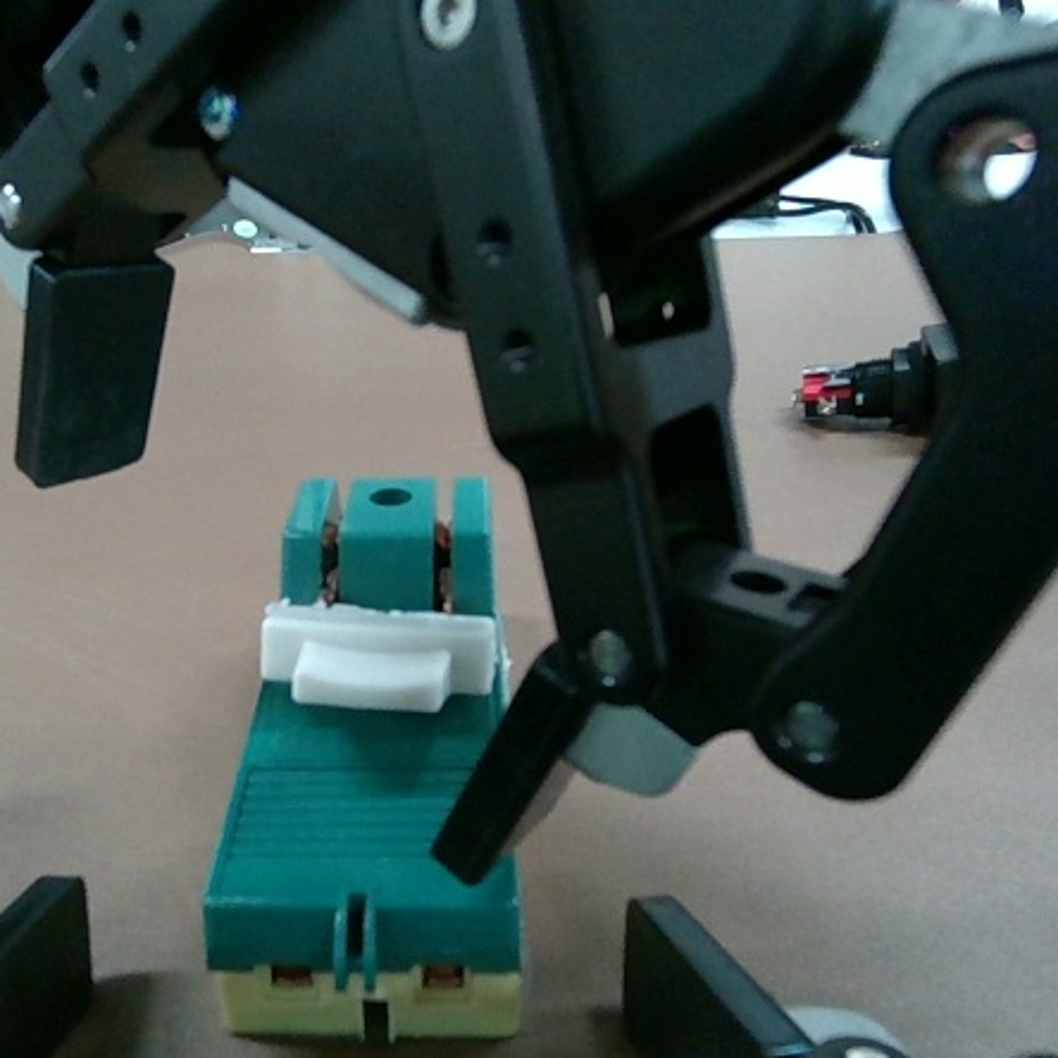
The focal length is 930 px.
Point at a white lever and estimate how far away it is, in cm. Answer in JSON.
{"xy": [370, 668], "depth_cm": 14.1}
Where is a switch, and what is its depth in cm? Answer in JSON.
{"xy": [363, 820], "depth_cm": 13.2}
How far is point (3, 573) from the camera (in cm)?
26.4
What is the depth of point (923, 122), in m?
0.068
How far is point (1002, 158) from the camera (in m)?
0.071
